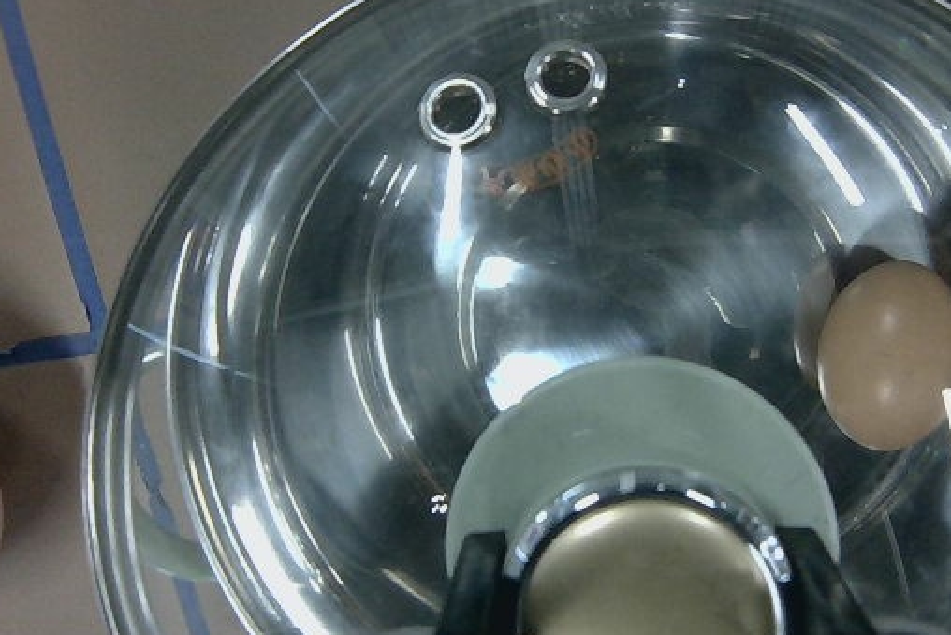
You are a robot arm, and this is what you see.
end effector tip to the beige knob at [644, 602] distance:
0.028 metres
